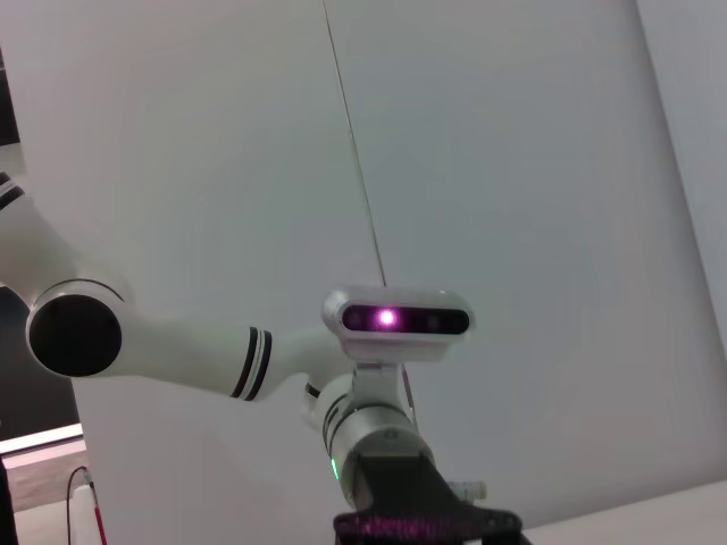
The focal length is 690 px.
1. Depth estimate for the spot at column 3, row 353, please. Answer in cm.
349.1 cm
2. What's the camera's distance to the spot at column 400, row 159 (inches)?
31.0 in
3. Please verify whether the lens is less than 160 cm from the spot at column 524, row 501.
yes
